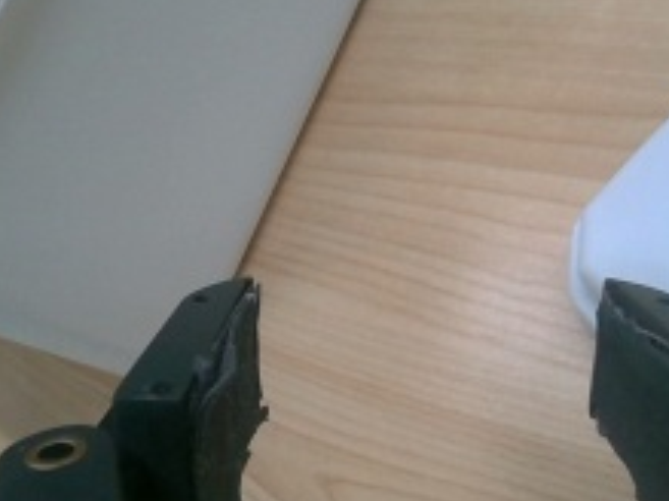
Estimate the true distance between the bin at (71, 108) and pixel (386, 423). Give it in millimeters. Approx. 127 mm.
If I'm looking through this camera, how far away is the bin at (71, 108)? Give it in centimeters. Approx. 19.3 cm.
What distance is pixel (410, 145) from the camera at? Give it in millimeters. Approx. 235 mm.
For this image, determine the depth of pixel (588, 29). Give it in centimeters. Approx. 21.2 cm.
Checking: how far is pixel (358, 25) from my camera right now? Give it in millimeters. Approx. 283 mm.
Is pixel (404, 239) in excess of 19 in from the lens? No.
